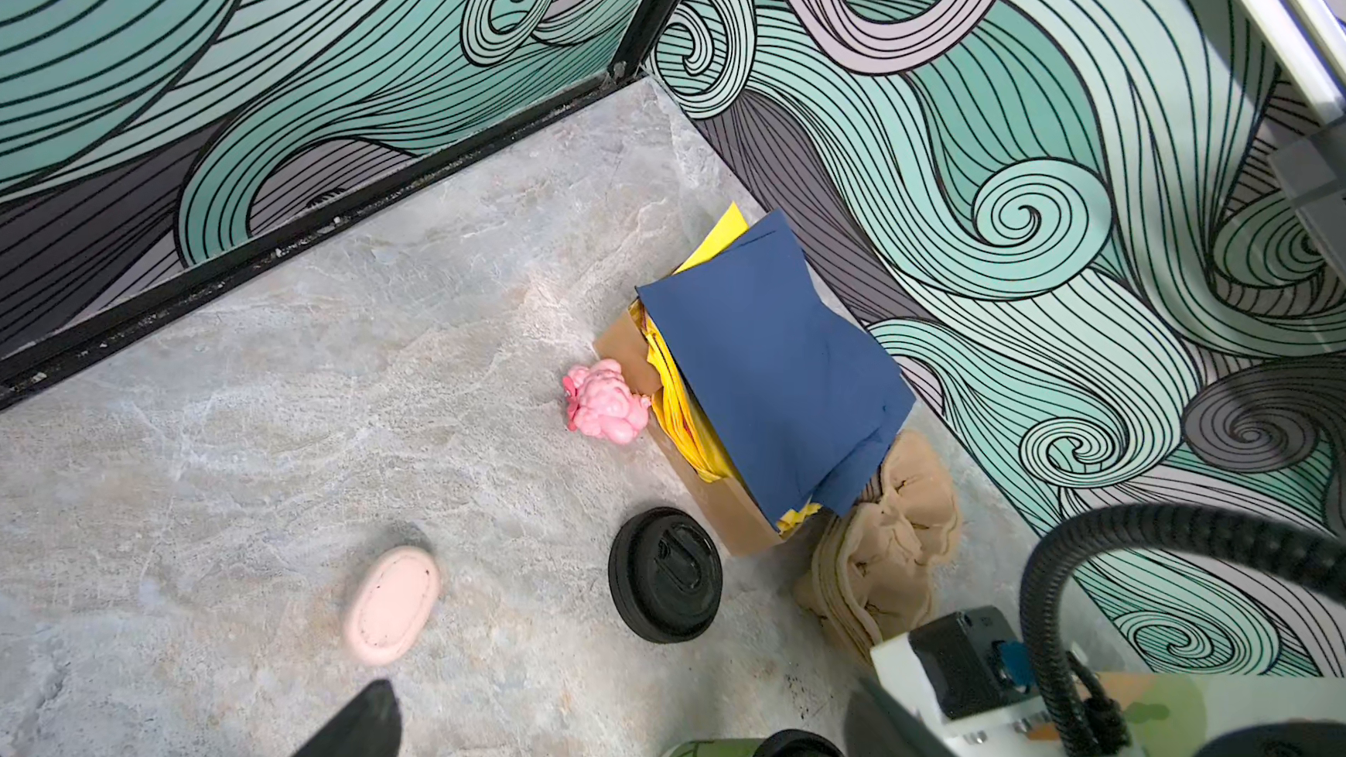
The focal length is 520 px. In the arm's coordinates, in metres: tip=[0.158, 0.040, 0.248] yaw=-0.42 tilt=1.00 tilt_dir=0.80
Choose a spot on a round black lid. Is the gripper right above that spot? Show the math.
Round black lid: pixel (662, 557)
Where the gripper would land: (408, 683)
Offset right in the picture ≈ 0.154 m
Offset up in the picture ≈ 0.071 m
Picture right, in the arm's axes = (cos(yaw), sin(yaw)) = (cos(-0.42), sin(-0.42)) = (0.913, -0.408)
Picture up, in the arm's axes = (-sin(yaw), cos(yaw)) = (0.408, 0.913)
Move = offset right × picture right + offset up × picture up = 0.154 × (0.913, -0.408) + 0.071 × (0.408, 0.913) = (0.170, 0.002) m
New position = tip + move = (0.158, 0.040) + (0.170, 0.002) = (0.328, 0.042) m
Length of the move = √(0.170² + 0.002²) = 0.170 m
Lined up (within 0.02 m)? 0.170 ≥ 0.02, so no
